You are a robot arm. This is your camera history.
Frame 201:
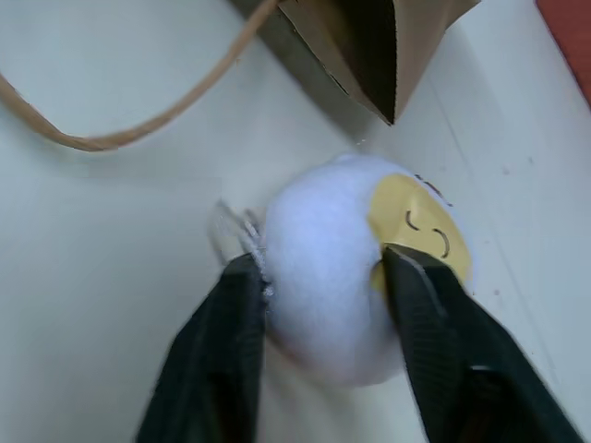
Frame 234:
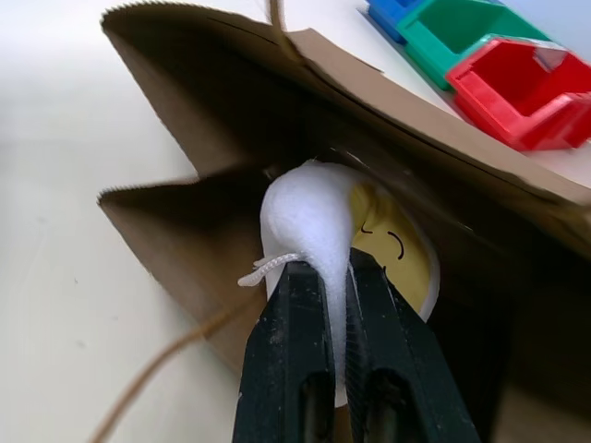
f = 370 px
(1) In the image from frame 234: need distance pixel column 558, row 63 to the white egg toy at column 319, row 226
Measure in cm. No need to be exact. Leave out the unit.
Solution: 53
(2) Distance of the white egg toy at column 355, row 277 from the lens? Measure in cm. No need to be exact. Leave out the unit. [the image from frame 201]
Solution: 9
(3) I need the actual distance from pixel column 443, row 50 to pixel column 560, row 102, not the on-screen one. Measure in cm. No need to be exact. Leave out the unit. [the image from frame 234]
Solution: 15
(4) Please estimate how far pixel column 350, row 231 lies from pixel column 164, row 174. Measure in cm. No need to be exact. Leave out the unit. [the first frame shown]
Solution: 6
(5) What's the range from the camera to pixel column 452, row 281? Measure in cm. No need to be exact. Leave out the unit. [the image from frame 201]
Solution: 7
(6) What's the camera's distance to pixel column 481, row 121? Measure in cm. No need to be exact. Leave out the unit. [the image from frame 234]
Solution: 39
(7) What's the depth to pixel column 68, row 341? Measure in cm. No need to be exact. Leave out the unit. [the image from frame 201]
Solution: 9
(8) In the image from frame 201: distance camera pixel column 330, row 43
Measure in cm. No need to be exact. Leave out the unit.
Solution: 13
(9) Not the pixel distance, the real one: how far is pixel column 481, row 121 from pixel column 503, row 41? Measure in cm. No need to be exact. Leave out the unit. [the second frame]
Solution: 10
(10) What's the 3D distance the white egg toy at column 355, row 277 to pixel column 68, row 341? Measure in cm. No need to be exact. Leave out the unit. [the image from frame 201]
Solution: 7
